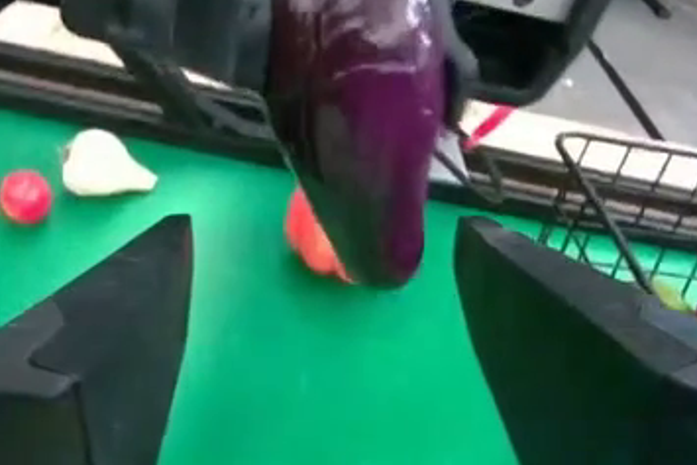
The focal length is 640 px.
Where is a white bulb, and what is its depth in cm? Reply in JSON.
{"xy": [101, 171], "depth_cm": 42.0}
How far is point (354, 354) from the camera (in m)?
0.373
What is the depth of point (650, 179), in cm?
57.3
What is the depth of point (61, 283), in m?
0.371
